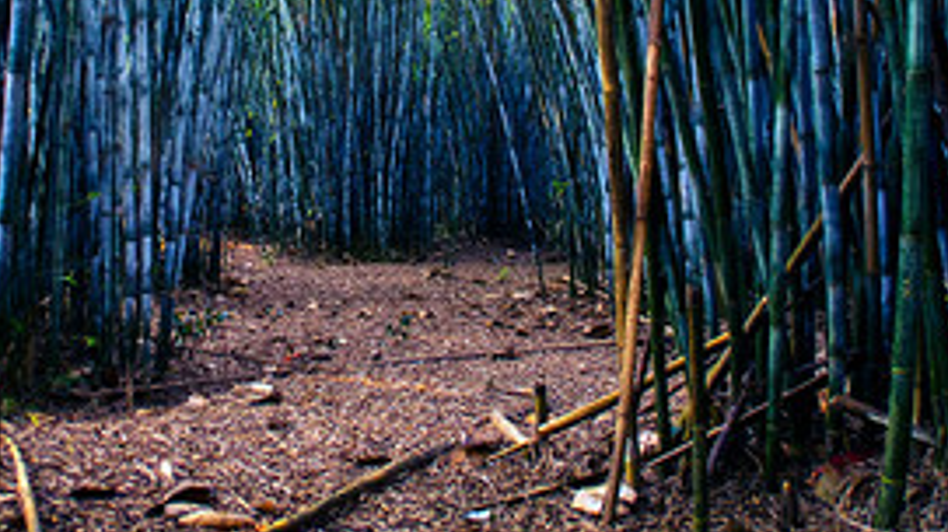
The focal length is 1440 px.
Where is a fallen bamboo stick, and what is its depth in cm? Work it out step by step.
Location: (599, 404)
Edges: (491, 456), (725, 337)
Size in the image = √((725 − 491)² + (456 − 337)²) = 263 px
Actual size ≈ 74.7 cm
Distance = focal length × actual size / size in the image = 1440 × 74.7 / 263 = 409.0 cm
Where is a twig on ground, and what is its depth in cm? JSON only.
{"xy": [355, 491], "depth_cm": 414.0}
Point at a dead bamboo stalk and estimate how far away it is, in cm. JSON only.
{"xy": [645, 180], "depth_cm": 352.3}
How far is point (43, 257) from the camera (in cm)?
553.2
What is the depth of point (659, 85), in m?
3.708
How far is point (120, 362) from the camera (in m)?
5.763
